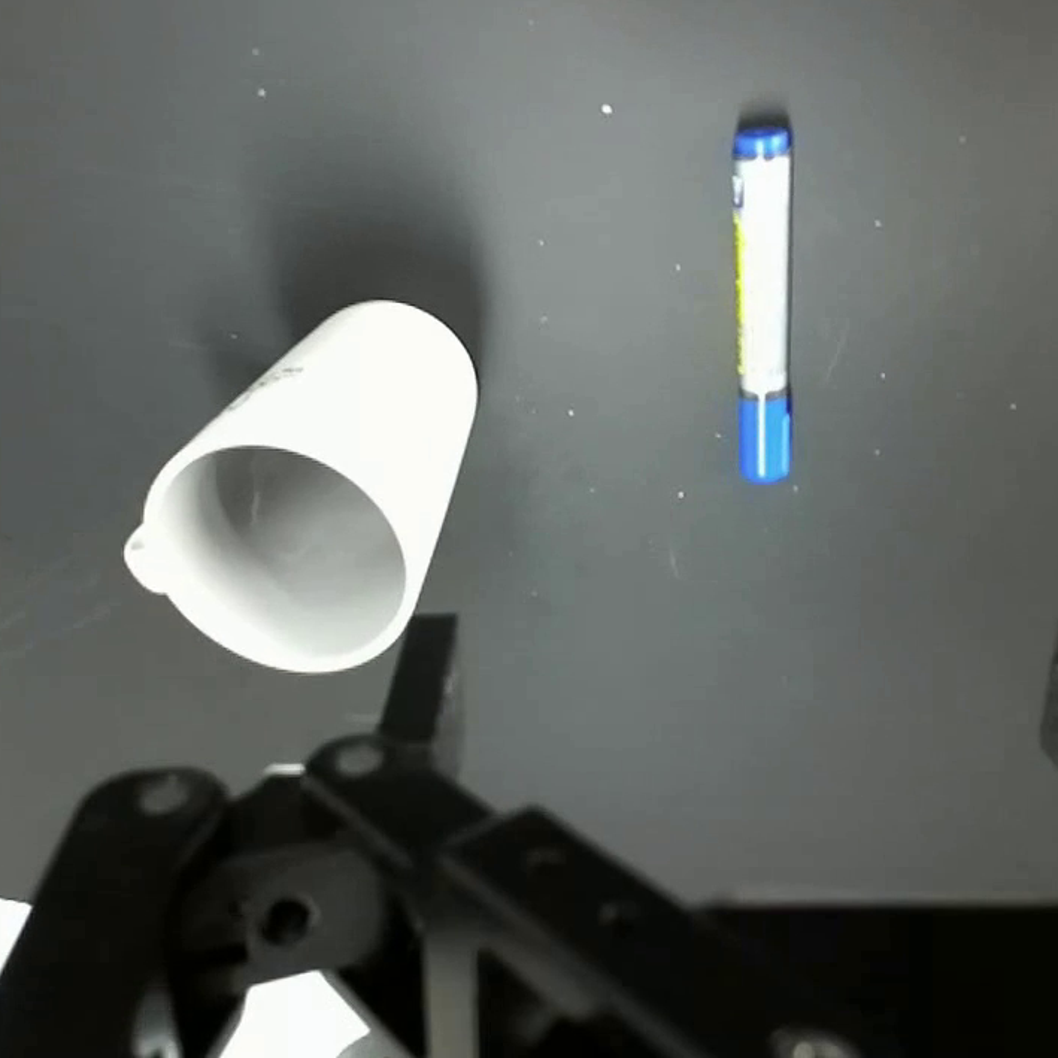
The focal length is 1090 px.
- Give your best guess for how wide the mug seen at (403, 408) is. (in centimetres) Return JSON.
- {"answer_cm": 7.7}
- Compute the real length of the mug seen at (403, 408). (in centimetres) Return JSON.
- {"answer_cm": 14.2}
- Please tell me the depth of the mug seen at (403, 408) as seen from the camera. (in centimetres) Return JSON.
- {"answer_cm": 35.2}
